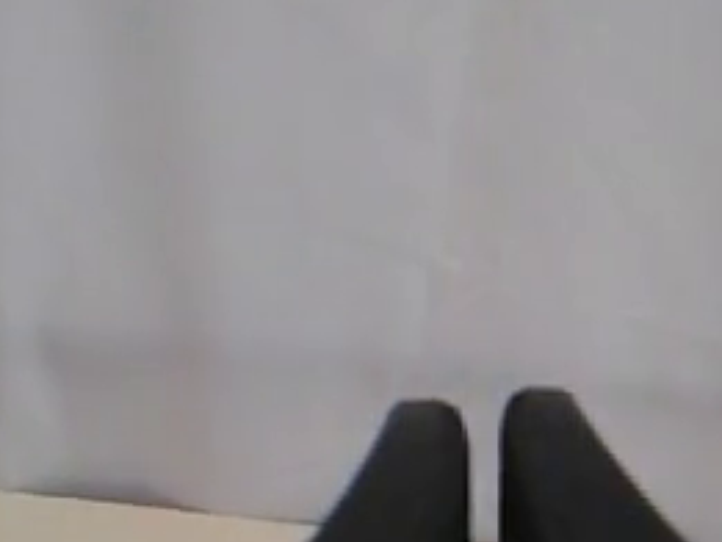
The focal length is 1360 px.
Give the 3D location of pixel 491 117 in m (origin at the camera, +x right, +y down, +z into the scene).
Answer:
(0.073, -0.086, 0.756)

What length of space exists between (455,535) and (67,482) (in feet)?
2.792

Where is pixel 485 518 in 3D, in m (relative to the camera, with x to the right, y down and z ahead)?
(0.077, 0.153, 0.853)

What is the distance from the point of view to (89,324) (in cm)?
86.4

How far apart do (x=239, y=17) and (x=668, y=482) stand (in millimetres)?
376

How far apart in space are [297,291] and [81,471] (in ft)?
0.663

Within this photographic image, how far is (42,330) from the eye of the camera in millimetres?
872

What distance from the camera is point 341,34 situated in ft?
2.475

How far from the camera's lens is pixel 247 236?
817mm

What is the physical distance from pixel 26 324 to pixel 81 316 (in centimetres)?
3.8

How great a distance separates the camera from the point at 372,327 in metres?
0.825

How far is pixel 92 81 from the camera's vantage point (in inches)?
31.37

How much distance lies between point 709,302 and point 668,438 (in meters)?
0.092

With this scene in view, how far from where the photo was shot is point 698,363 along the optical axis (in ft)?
2.601

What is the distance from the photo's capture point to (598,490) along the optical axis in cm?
9.6

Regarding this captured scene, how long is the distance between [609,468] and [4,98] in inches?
29.87

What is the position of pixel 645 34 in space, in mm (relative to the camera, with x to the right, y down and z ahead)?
(153, -127, 720)

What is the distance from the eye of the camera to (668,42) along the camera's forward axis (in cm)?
71.9
